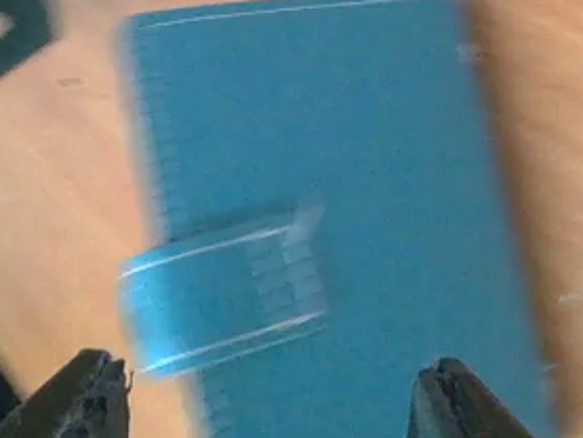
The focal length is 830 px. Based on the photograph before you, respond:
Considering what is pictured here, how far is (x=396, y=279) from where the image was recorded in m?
0.161

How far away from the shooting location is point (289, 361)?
0.148 m

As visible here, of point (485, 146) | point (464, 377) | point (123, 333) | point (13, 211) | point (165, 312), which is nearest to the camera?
point (464, 377)

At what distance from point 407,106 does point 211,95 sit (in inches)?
1.72

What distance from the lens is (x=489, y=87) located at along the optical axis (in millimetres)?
184

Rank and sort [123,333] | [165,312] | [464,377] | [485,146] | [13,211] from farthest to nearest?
[13,211], [123,333], [485,146], [165,312], [464,377]

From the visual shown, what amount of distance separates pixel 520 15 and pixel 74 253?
183mm

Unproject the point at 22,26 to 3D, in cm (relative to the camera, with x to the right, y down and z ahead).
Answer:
(-7.2, -5.1, 21.2)

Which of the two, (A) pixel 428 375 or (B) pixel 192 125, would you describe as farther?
(B) pixel 192 125

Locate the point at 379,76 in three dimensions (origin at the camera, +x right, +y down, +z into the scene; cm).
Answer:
(1.8, -2.9, 16.5)

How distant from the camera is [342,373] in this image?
6.02 inches

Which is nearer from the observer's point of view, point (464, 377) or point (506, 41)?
point (464, 377)

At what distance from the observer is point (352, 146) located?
160 mm

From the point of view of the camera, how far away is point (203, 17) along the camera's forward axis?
0.481 ft

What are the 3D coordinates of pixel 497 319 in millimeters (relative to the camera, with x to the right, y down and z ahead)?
(42, 20, 173)

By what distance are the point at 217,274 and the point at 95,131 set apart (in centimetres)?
15.4

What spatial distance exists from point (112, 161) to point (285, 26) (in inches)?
5.35

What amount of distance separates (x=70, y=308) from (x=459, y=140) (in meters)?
0.178

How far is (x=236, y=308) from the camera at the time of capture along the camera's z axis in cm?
14.4

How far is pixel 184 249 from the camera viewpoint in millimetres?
140

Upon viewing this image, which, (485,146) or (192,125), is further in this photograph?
(485,146)

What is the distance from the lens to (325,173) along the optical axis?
0.156 metres
